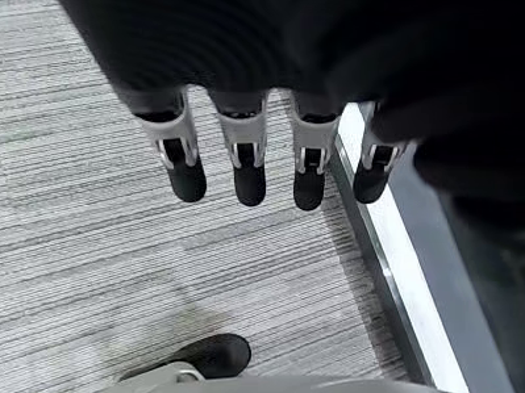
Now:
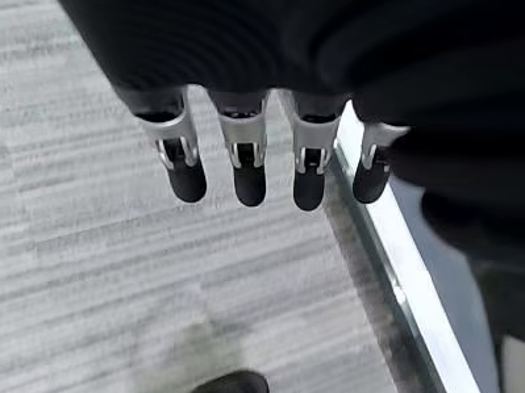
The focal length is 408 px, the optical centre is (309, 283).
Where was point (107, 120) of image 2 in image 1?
[86, 73]
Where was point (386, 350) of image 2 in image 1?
[366, 317]
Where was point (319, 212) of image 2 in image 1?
hidden
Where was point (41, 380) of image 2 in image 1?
[20, 339]
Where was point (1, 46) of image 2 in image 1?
out of view
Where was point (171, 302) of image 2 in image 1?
[154, 265]
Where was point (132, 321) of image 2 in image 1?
[114, 282]
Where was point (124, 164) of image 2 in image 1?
[105, 121]
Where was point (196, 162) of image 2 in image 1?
on the gripper
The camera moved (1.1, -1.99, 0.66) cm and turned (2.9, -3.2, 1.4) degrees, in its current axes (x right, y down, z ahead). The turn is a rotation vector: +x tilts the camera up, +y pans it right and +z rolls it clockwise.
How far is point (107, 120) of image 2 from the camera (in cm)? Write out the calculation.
Same point in image 1: (86, 73)
Lens distortion: small
With the camera's turn undone = (86, 73) rotated by (-2.9, 3.2, -1.4) degrees = (115, 109)
Shift in y = 109 - 120 = -11 px
Pixels from centre = 109 - 283 = -174 px
Depth = (focal length * move down - pixels from centre * move ahead) / shift = (408 * (-1.99) - (-174) * 0.66) / (-11) = (-811.92 - (-114.84)) / (-11) = -697.08 / (-11) = 63.4 cm
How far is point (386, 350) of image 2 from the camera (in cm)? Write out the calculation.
Same point in image 1: (366, 317)
Lens distortion: small
With the camera's turn undone = (366, 317) rotated by (-2.9, 3.2, -1.4) degrees = (391, 337)
Shift in y = 337 - 350 = -13 px
Pixels from centre = 337 - 283 = 54 px
Depth = (focal length * move down - pixels from centre * move ahead) / shift = (408 * (-1.99) - 54 * 0.66) / (-13) = (-811.92 - 35.64) / (-13) = -847.56 / (-13) = 65.2 cm
